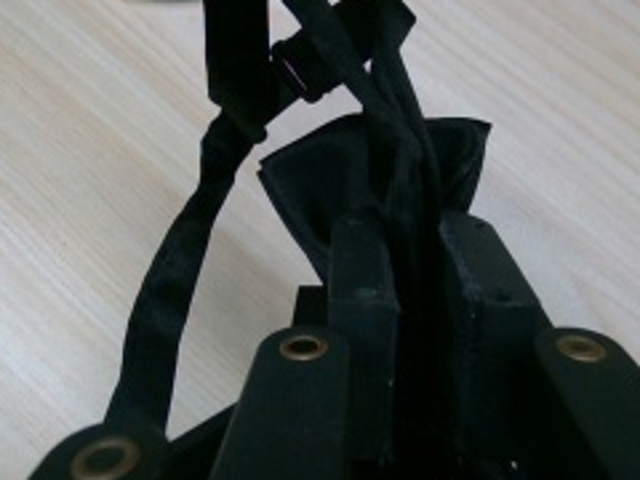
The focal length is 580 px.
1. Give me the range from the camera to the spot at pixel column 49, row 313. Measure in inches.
~7.9 inches
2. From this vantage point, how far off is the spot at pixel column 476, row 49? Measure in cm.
~22.4 centimetres
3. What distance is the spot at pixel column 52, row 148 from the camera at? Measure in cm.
~21.3 centimetres
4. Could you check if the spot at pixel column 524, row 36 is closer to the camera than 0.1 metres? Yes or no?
No
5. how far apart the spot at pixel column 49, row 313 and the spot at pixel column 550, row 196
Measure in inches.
~7.2 inches
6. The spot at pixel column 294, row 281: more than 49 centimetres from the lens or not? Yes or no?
No
